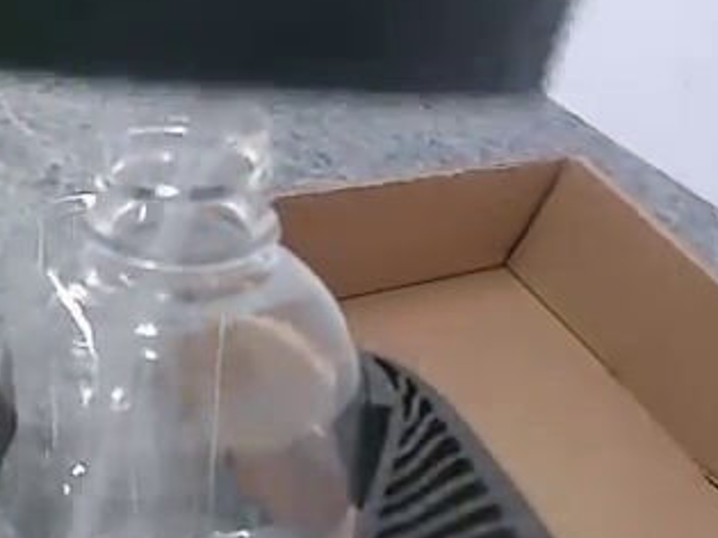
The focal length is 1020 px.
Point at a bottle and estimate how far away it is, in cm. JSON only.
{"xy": [178, 365], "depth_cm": 11.5}
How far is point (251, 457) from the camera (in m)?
0.117
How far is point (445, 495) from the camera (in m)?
0.098
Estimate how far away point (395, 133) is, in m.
0.457
